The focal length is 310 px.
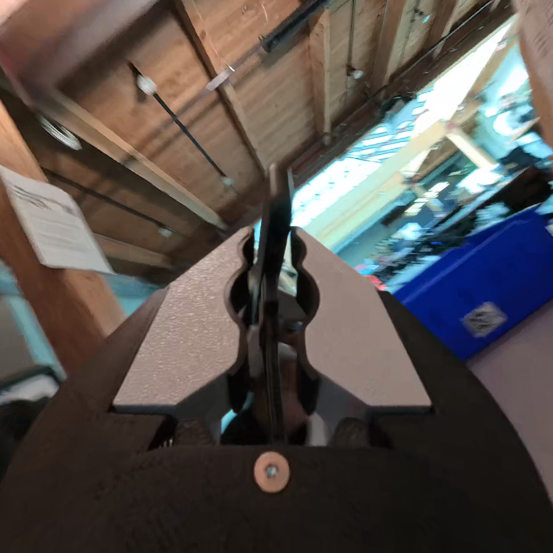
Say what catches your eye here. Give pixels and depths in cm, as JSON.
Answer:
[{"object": "blue bin", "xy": [494, 283], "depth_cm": 40.2}]

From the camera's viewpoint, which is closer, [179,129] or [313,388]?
[313,388]

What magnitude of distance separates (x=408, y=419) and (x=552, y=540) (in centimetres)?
2.4

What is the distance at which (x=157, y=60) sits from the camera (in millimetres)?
2593

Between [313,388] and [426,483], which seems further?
[313,388]

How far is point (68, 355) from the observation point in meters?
0.938

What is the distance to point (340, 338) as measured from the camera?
7.9 cm

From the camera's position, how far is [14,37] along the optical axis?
139.1 centimetres

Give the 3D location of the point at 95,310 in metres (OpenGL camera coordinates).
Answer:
(-0.572, -0.104, -0.969)

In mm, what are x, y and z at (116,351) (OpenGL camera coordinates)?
(-38, -18, -75)

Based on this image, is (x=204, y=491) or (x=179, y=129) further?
(x=179, y=129)

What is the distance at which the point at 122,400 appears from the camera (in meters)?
0.065

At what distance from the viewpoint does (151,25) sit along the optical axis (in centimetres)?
233.4

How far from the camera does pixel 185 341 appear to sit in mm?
78

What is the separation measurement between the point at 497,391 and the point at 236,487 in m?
0.351

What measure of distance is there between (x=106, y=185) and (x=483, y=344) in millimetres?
3999

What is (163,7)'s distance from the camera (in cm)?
227.5
